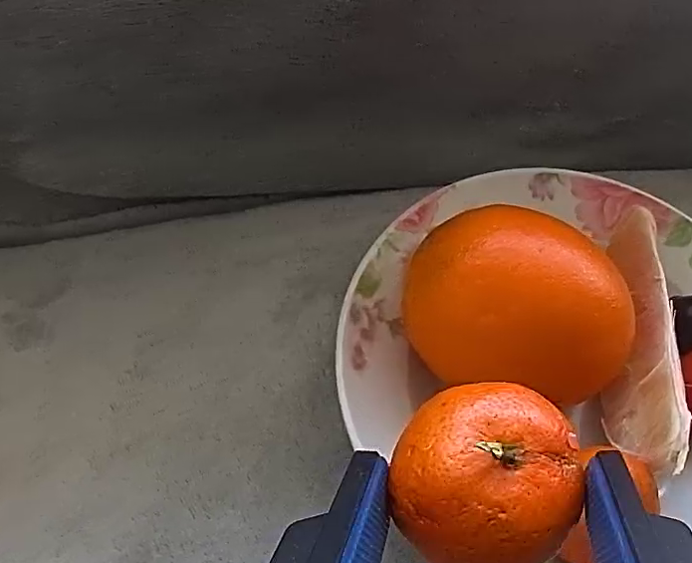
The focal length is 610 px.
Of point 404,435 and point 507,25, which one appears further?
point 507,25

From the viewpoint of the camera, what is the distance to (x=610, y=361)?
0.577ft

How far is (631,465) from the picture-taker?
155 millimetres

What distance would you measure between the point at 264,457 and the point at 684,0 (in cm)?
24.0

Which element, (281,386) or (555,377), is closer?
(555,377)

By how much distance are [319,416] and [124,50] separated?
14.0 cm

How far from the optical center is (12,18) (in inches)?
6.27

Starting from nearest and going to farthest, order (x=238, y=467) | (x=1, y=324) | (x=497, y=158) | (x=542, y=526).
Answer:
(x=542, y=526)
(x=238, y=467)
(x=1, y=324)
(x=497, y=158)

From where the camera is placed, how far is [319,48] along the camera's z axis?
0.651ft

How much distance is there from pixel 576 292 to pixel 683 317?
71mm

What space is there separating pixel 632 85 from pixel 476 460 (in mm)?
217

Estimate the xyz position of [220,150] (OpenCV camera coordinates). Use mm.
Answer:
(-51, -51, 238)

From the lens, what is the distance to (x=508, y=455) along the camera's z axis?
101 millimetres

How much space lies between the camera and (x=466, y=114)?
25.0 cm

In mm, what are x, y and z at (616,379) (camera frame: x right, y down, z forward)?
(93, 34, 195)

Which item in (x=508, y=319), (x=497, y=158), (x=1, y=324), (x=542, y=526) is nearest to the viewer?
(x=542, y=526)

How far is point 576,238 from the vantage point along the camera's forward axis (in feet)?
0.585

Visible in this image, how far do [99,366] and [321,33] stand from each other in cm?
14.1

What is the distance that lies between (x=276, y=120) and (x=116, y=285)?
0.297ft

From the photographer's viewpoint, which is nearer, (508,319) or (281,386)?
(508,319)

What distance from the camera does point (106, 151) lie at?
23.0 cm

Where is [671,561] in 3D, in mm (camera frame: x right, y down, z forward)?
(45, 41, 72)

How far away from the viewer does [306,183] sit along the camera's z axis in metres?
0.260
